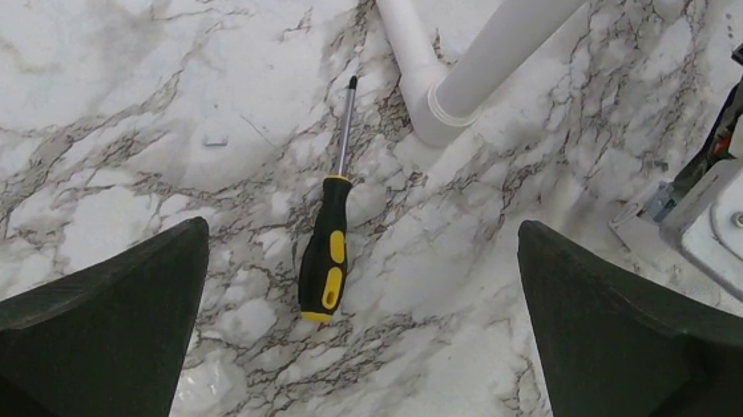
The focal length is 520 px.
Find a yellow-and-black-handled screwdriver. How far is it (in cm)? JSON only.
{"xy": [324, 264], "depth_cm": 28.9}
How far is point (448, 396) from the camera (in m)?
0.307
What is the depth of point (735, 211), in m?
0.176
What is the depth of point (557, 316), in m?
0.116
